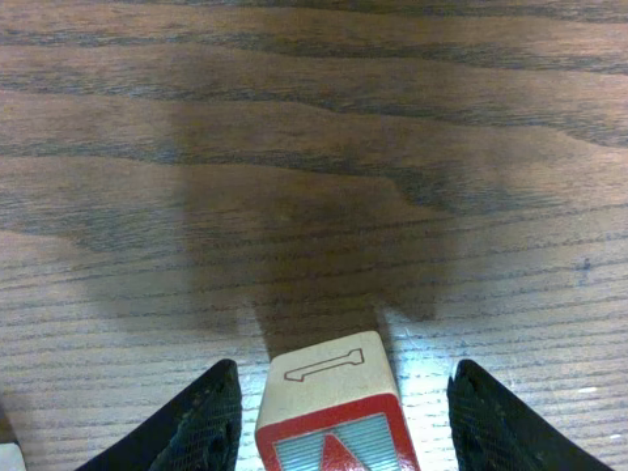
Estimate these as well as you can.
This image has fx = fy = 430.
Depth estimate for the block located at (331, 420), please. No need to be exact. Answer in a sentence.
Measured from the camera, the block located at (331, 420) is 8 centimetres away.
